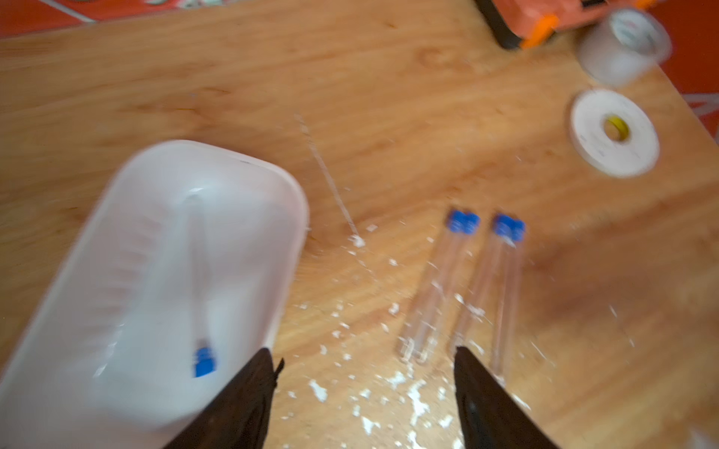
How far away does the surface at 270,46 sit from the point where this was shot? 13.4 in
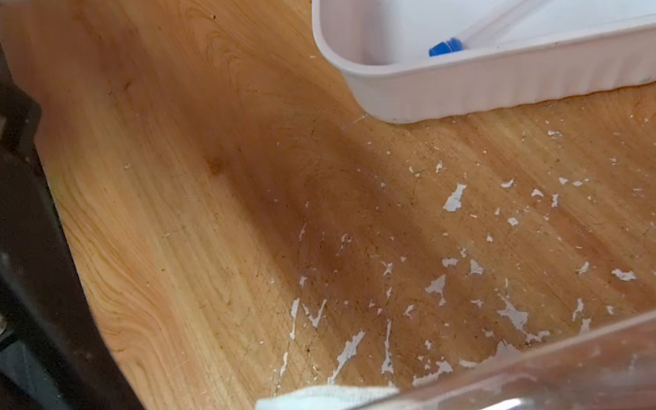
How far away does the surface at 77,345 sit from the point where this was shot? 4.3 in
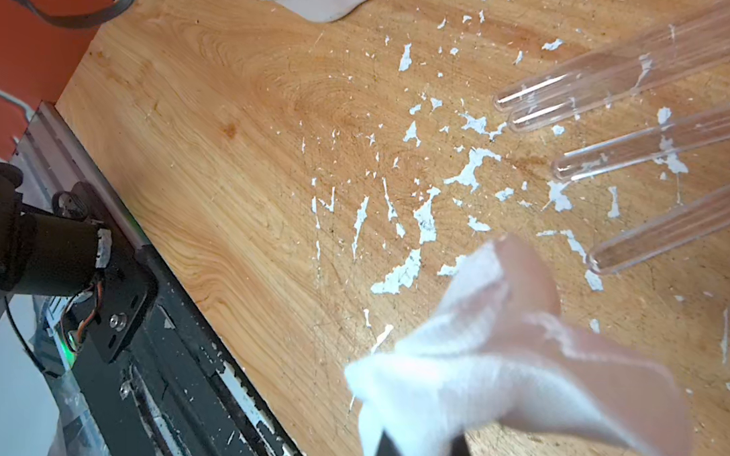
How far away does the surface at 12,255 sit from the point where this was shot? 15.4 in
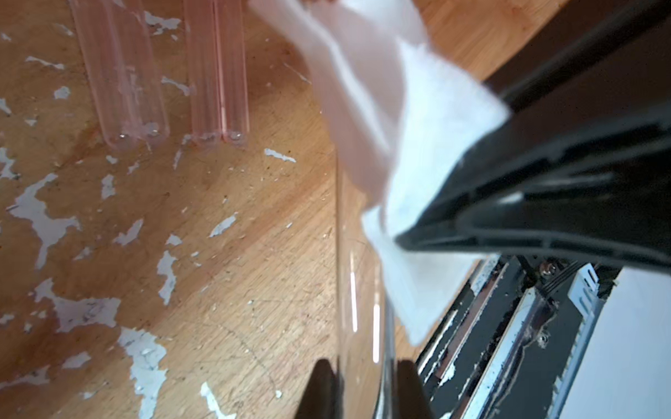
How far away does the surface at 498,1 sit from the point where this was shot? 12.7 in
